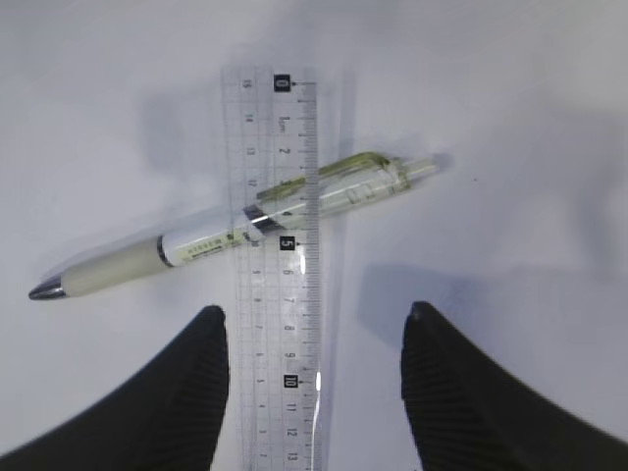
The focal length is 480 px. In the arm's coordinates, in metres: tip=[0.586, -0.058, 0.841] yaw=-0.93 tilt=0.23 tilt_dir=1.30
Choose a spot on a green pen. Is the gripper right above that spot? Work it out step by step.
Green pen: pixel (235, 231)
Going straight down, the gripper lands at: (328, 257)
Gap right in the picture ≈ -0.030 m
Gap up in the picture ≈ 0.010 m
Picture right, in the arm's axes = (cos(yaw), sin(yaw)) = (cos(-0.93), sin(-0.93)) = (0.598, -0.802)
Picture up, in the arm's axes = (-sin(yaw), cos(yaw)) = (0.802, 0.598)
Move = gap right × picture right + gap up × picture up = -0.030 × (0.598, -0.802) + 0.010 × (0.802, 0.598) = (-0.010, 0.030) m
Target = tip + move = (0.586, -0.058) + (-0.010, 0.030) = (0.576, -0.028) m
Length of the move = √((-0.010)² + 0.030²) = 0.032 m
Lined up (within 0.02 m)? 0.032 ≥ 0.02, so no
